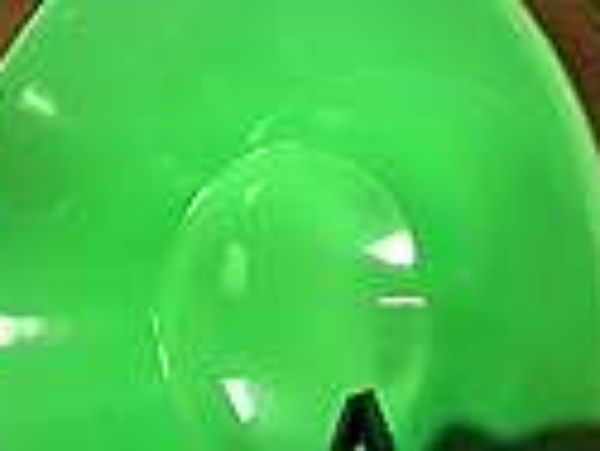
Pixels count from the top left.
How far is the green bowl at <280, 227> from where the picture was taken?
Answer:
around 192 mm
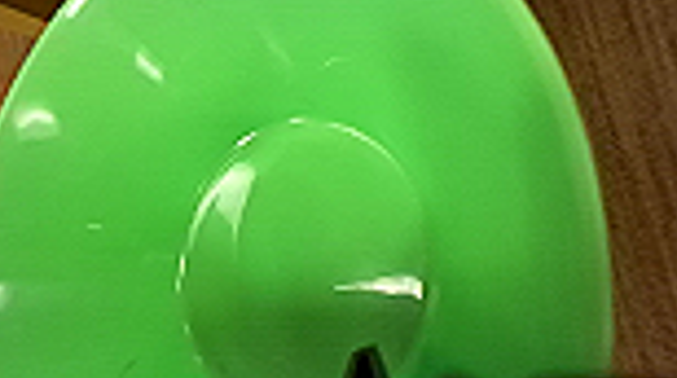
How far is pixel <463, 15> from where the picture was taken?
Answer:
around 77 mm
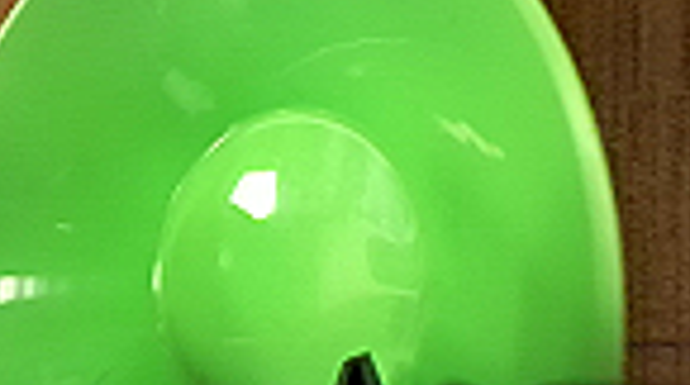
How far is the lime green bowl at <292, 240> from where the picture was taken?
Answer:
around 176 mm
